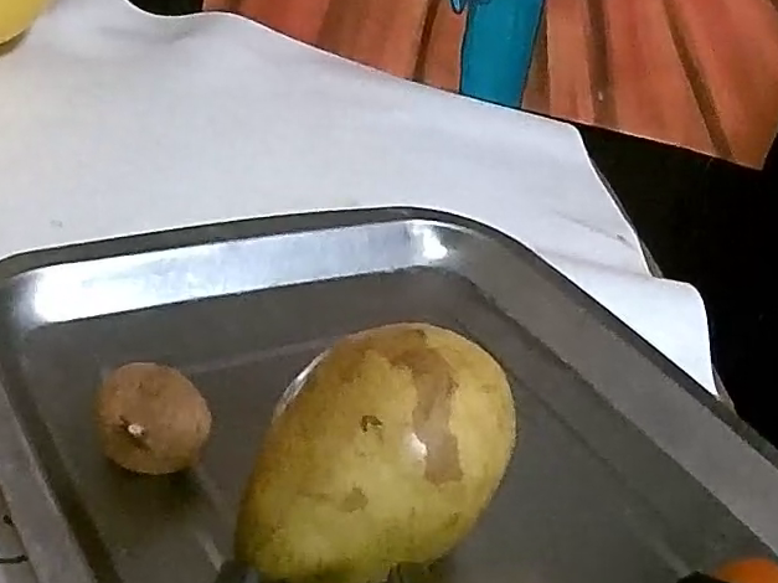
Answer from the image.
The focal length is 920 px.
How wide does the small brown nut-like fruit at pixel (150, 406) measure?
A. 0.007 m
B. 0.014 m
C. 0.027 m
C. 0.027 m
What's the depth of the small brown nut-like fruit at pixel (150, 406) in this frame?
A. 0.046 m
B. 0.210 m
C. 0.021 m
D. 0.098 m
B. 0.210 m
